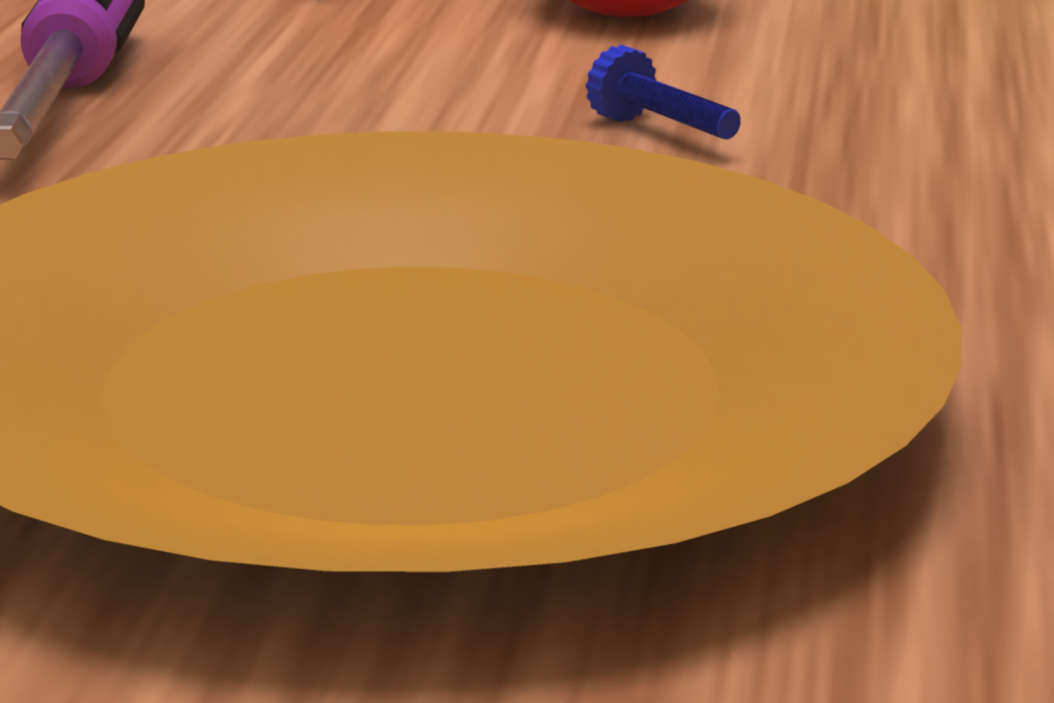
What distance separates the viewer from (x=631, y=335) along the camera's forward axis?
46.8cm

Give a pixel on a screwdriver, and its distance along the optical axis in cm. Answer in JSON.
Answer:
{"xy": [62, 57], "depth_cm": 59.6}

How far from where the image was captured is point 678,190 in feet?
1.67

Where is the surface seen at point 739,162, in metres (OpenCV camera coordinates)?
(0.053, -0.047, 0.577)

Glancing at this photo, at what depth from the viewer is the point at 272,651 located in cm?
36.3

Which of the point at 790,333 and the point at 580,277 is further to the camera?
the point at 580,277

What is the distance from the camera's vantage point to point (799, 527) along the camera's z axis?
0.40 meters

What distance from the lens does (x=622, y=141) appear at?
1.937ft

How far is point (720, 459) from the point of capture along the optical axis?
40.8 centimetres

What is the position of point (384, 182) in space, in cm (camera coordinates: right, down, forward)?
(-3.2, -3.8, 52.0)

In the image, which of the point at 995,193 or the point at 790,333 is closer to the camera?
the point at 790,333

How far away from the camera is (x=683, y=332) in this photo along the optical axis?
1.540 feet

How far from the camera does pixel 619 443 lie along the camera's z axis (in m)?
0.42

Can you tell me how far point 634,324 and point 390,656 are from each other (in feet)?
0.43

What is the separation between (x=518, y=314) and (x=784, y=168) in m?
0.12

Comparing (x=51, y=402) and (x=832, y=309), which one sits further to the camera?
(x=832, y=309)

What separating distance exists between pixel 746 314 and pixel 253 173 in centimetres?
12.1

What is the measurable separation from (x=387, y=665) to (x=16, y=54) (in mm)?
345
